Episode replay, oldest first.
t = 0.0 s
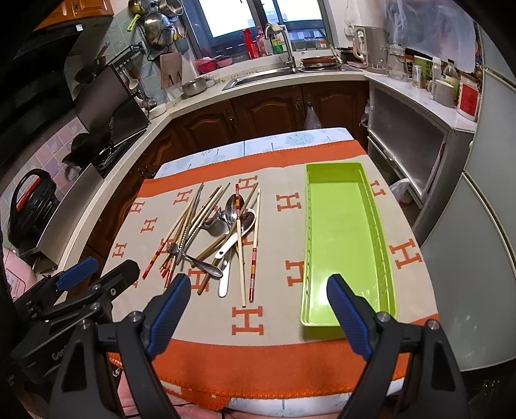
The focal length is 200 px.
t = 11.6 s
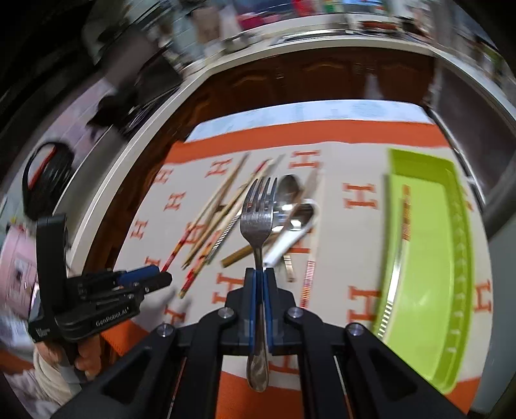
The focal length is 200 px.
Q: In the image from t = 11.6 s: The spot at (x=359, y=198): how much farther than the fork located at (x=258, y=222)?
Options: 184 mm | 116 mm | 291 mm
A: 116 mm
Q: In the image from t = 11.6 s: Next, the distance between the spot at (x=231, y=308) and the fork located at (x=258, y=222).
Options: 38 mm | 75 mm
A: 75 mm
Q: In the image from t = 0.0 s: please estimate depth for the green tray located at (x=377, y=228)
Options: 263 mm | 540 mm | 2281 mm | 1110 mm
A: 263 mm
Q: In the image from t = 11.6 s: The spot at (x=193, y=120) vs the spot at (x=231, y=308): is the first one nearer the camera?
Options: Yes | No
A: No
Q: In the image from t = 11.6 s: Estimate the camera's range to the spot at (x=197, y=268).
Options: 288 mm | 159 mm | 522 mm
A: 288 mm
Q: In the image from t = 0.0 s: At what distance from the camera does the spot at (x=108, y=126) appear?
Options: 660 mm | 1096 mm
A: 660 mm
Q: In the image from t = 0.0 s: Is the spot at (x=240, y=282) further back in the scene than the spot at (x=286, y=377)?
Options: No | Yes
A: Yes
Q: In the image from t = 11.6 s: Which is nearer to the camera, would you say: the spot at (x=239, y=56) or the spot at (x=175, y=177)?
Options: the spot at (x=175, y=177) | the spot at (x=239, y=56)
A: the spot at (x=175, y=177)
